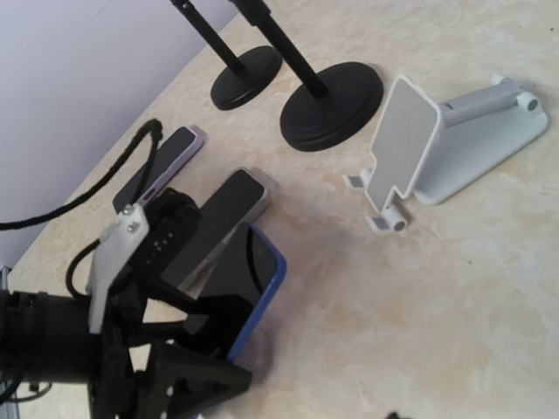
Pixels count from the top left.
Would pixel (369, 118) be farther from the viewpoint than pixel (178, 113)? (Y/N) N.
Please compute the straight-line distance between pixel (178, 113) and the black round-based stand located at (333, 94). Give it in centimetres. 33.0 cm.
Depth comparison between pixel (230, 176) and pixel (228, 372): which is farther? Pixel (230, 176).
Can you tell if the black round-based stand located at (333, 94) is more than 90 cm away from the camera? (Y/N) N.
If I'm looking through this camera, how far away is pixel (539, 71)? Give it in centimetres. 31.5 cm.
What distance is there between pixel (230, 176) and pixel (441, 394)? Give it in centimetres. 30.3 cm.
